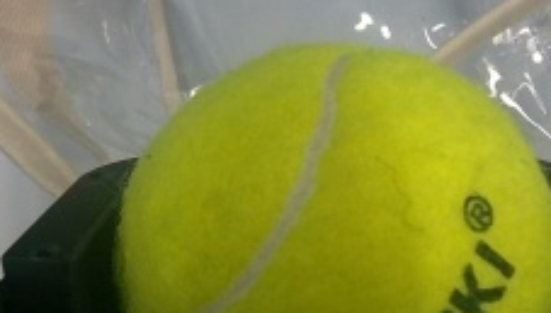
Prompt: depth of the ball at (x=338, y=270)
1) 0.06 m 2) 0.03 m
Response: 1

Prompt: Estimate depth: point (x=370, y=246).
1) 0.04 m 2) 0.06 m 3) 0.10 m
Response: 2

Prompt: What's the range from the camera to point (x=54, y=297)?
1) 0.07 m 2) 0.04 m 3) 0.02 m 4) 0.13 m
Response: 1

Prompt: does point (x=200, y=202) exceed 0.04 m in distance from the camera
1) Yes 2) No
Response: 1

